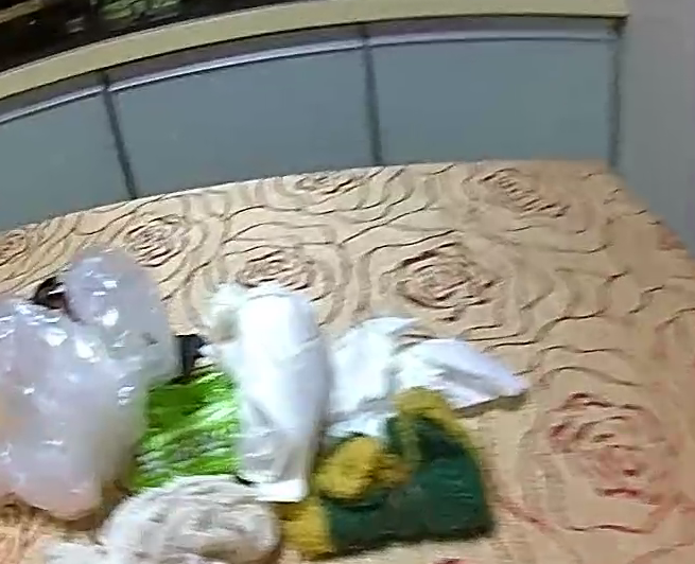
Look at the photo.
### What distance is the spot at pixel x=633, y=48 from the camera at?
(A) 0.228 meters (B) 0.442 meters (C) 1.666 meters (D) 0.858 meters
(D) 0.858 meters

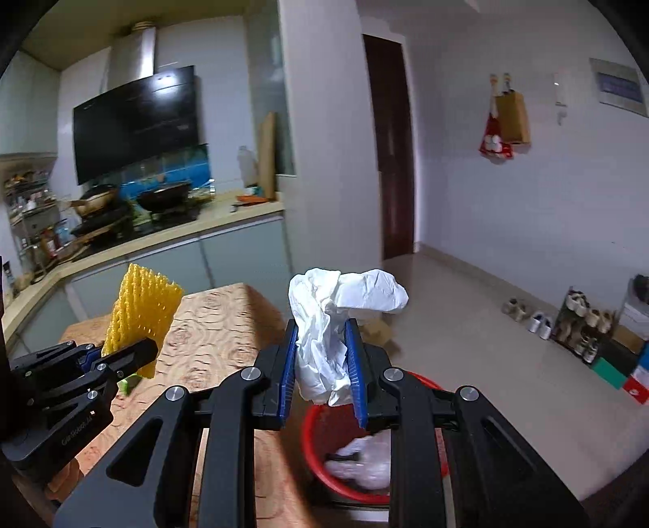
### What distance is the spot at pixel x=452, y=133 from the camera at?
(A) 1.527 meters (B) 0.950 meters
(A) 1.527 meters

